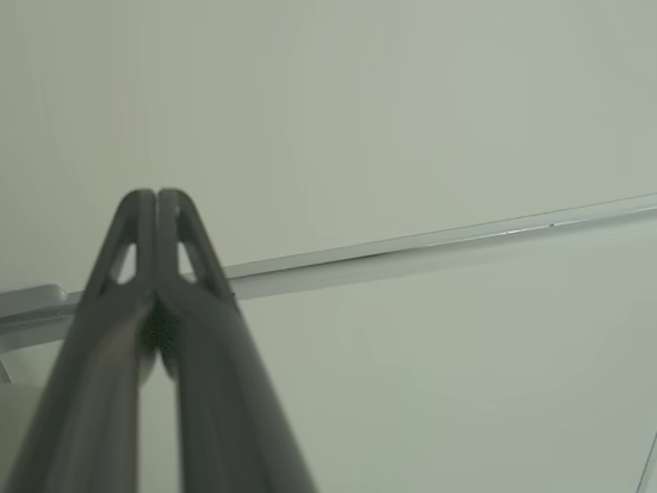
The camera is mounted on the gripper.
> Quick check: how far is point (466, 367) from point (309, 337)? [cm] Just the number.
29.2
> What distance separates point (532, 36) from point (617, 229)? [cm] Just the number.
36.2
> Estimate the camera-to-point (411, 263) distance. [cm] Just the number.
96.7
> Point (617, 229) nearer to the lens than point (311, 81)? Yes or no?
No
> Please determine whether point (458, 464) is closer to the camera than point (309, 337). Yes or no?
No
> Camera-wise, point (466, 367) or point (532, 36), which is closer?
point (532, 36)
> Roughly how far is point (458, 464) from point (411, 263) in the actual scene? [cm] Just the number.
57.7
